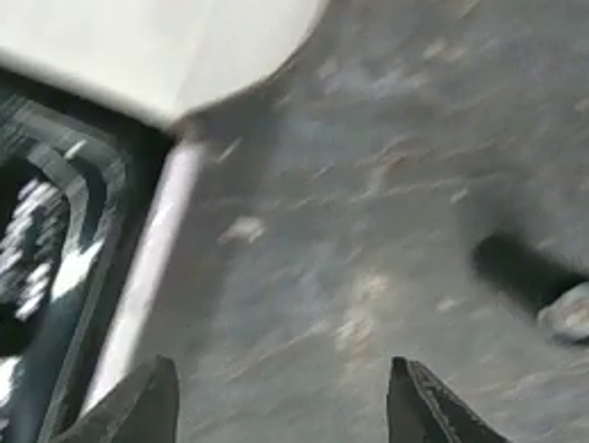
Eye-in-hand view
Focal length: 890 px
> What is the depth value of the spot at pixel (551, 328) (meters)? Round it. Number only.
0.20
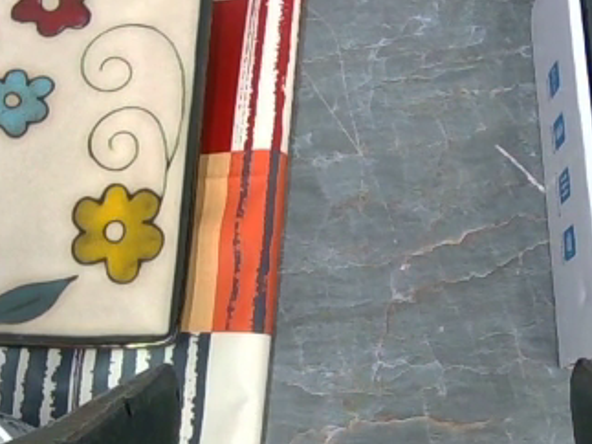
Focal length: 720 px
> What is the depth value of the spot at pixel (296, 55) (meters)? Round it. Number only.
0.38
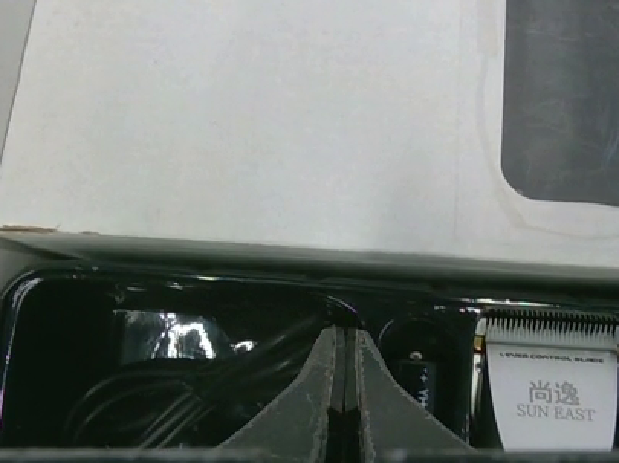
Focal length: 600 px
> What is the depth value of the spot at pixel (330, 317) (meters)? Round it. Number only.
0.17
